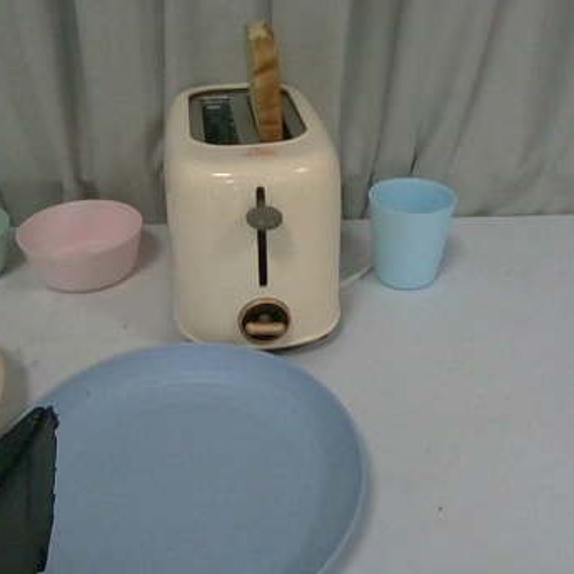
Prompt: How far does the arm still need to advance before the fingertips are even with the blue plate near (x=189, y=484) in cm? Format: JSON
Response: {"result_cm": 21.8}

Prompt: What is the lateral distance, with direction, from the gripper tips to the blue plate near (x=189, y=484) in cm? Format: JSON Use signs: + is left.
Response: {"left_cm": 4.6}

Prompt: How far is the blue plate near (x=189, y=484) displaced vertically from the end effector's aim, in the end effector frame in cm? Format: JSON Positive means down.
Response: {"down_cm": 26.4}

